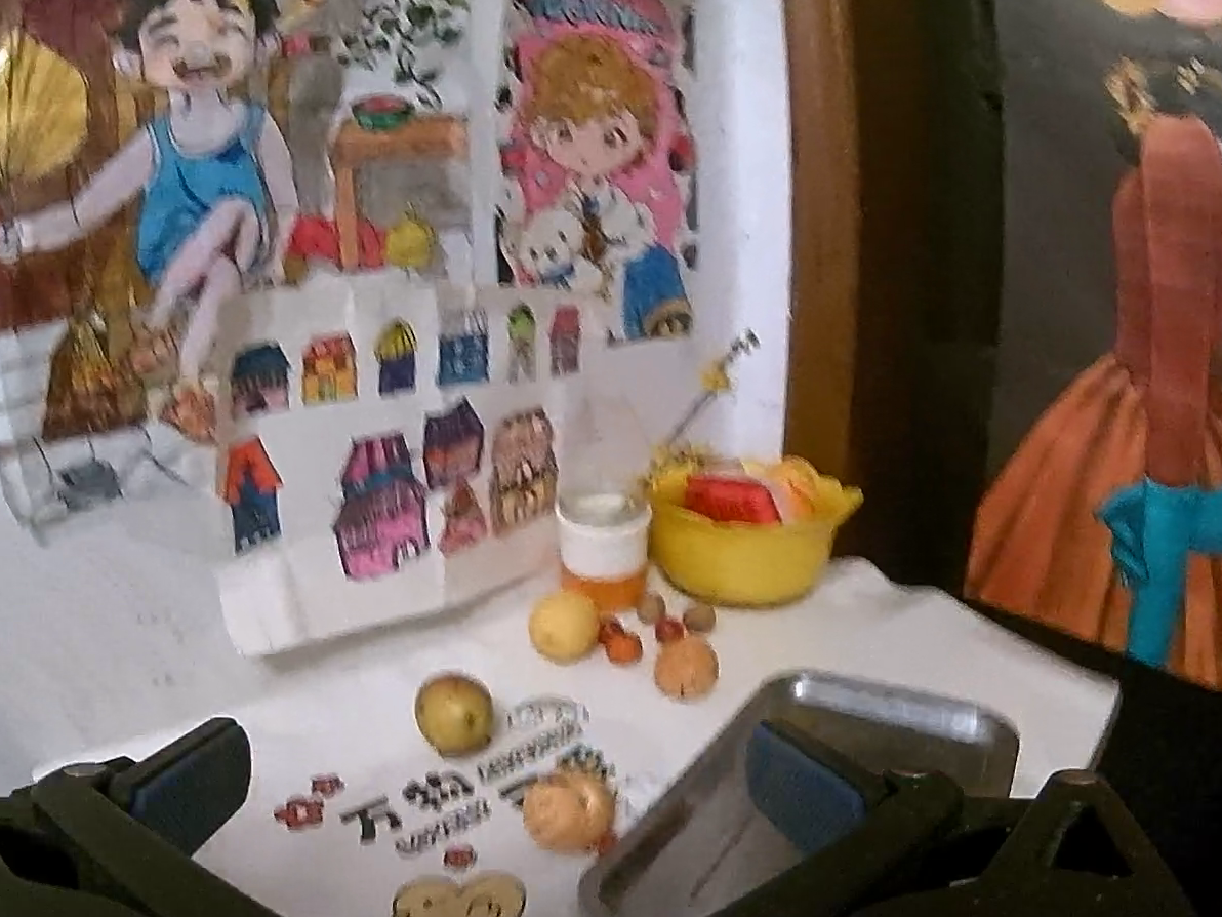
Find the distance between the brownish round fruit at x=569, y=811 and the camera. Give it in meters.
It's roughly 0.398 metres from the lens.

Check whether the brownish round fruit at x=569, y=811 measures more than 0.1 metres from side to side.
No

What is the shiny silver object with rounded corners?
It is a metal tray.

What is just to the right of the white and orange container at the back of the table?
A yellow bowl

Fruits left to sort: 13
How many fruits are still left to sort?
There are 13 fruits left to sort.

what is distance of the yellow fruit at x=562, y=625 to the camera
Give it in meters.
It's roughly 0.600 metres from the lens.

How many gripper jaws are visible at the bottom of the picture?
There are two gripper jaws.

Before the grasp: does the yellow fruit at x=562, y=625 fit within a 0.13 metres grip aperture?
Yes

